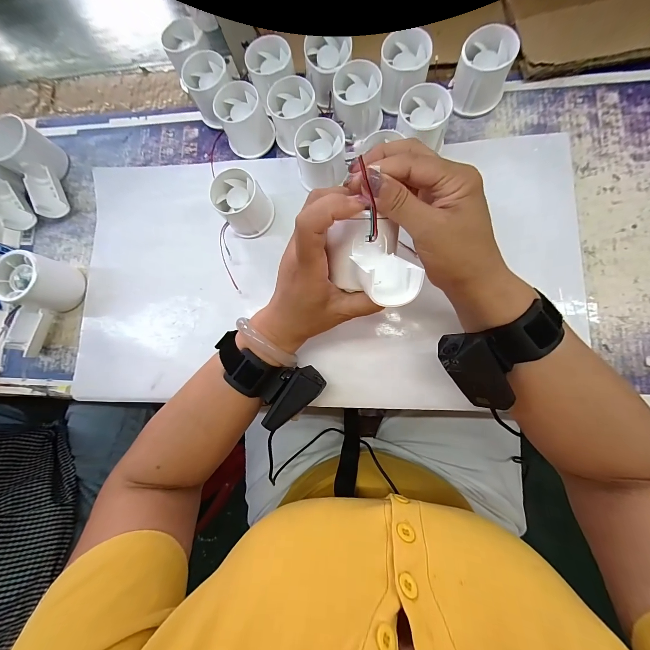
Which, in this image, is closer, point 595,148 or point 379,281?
point 379,281

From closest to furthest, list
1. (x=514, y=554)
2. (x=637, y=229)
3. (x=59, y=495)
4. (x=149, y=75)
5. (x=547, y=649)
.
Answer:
(x=547, y=649) < (x=514, y=554) < (x=637, y=229) < (x=149, y=75) < (x=59, y=495)

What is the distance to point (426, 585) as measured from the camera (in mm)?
179

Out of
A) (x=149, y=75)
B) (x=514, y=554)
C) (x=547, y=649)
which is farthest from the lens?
(x=149, y=75)

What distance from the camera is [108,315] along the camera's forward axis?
343 mm

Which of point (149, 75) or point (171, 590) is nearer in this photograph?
point (171, 590)

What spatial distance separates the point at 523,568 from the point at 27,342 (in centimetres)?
50.6

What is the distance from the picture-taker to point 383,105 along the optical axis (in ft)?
1.07

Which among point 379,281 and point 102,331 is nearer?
point 379,281

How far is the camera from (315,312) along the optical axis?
227 mm

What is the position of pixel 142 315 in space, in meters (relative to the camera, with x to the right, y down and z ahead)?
(-0.221, -0.012, 0.341)

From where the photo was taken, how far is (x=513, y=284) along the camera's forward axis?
0.683 ft

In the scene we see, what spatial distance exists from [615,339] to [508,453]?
211 millimetres

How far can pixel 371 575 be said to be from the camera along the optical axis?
0.18m

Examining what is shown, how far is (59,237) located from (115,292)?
4.63 inches

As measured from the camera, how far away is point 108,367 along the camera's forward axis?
32.9 cm

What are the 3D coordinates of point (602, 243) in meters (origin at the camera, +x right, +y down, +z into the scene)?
(0.282, -0.083, 0.286)

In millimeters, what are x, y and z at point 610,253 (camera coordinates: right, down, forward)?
(289, -72, 284)

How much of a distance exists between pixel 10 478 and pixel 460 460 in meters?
0.66

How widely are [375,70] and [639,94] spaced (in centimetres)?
28.0

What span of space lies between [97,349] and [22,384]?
111 mm

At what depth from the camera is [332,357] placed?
0.30m

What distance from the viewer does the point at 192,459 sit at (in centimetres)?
25.9
